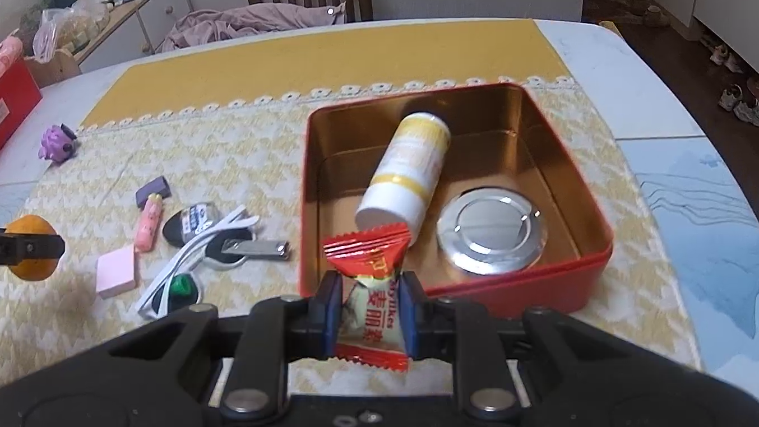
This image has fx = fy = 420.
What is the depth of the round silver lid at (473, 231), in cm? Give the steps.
True size ≈ 7.3 cm
Endpoints: (436, 231), (544, 231)
Apparent size = 544 − 436 = 108 px
Distance from the camera = focal length × true size ÷ apparent size = 420 × 7.3 ÷ 108 = 28.4 cm
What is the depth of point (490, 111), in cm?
35.1
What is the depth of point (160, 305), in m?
0.276
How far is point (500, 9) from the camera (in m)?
1.208
